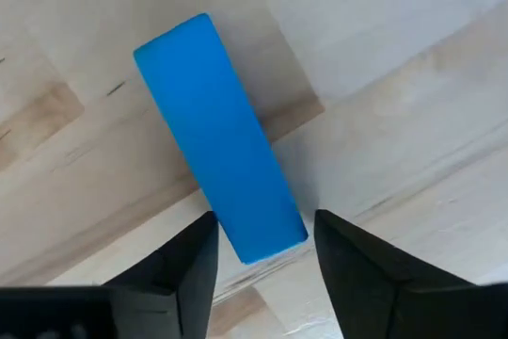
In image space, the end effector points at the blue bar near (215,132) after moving up.
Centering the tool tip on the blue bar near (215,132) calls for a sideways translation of 18 millimetres left.
